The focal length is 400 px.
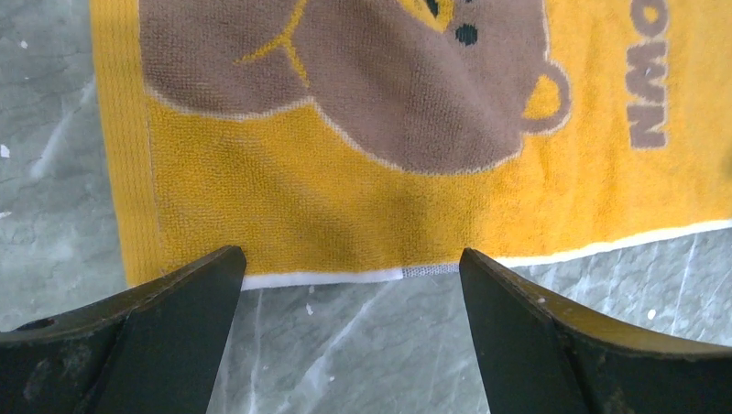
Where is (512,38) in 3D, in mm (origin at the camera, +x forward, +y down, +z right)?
(197, -84, 73)

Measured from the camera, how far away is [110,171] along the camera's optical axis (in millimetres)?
137

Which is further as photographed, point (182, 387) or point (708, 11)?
point (708, 11)

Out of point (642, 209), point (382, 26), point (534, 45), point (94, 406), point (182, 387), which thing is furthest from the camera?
point (642, 209)

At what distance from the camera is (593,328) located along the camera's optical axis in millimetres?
77

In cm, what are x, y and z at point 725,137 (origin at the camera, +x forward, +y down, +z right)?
(27.3, -4.8, 25.1)

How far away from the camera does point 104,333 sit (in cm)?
7.3

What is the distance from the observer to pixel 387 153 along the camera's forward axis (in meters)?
0.177

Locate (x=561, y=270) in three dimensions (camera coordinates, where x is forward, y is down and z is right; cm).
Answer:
(22.6, 3.7, 11.2)

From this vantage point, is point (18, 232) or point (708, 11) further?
point (708, 11)

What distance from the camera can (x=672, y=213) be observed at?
259 millimetres

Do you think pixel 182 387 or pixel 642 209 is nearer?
pixel 182 387

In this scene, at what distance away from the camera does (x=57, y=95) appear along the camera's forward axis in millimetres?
130

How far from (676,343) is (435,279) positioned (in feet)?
0.427

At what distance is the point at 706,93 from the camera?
0.855 feet

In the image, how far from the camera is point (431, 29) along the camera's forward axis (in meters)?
0.179

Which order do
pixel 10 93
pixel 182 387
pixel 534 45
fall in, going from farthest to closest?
1. pixel 534 45
2. pixel 10 93
3. pixel 182 387

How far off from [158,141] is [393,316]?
124 millimetres

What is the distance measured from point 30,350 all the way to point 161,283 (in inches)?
1.84

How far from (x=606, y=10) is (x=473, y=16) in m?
0.091

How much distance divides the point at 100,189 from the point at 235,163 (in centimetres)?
4.7

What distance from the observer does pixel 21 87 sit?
4.96 inches

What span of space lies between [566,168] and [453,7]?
10.6 cm
